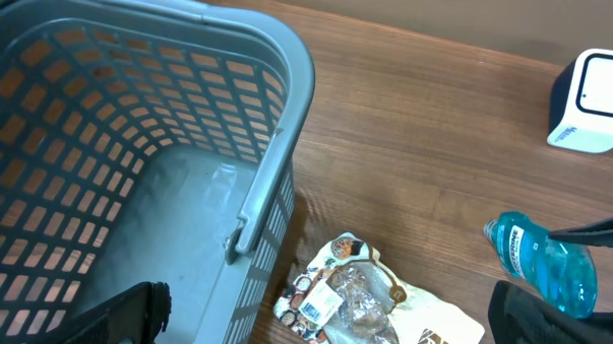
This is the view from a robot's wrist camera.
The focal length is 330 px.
the basket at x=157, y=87 L/R of the gripper: left
gripper-frame up/down to the basket: up 0.7 cm
the mouthwash bottle sideways correction: right 19.7 cm
camera depth of the basket: 36.8 cm
axial distance tip to the mouthwash bottle: 15.6 cm
